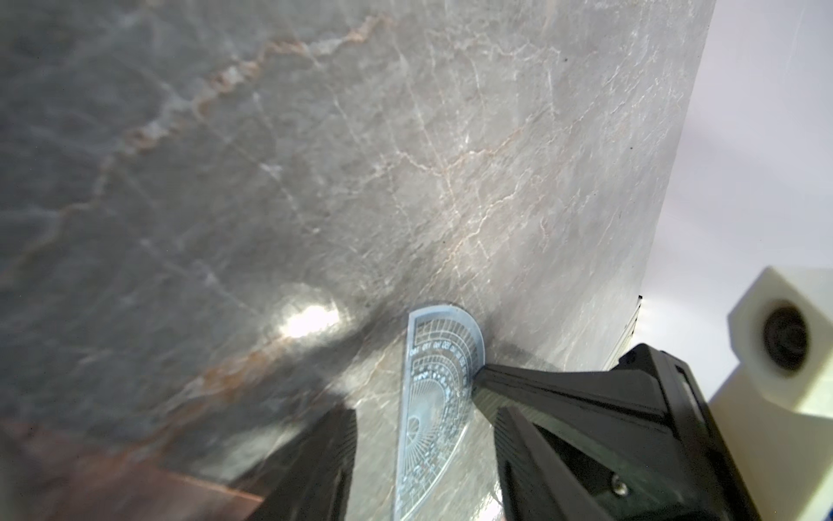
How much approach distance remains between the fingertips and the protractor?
approximately 1.1 inches
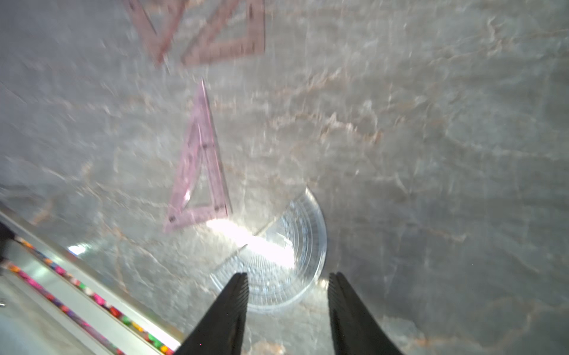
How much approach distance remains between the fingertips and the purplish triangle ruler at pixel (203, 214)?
approximately 2.8 inches
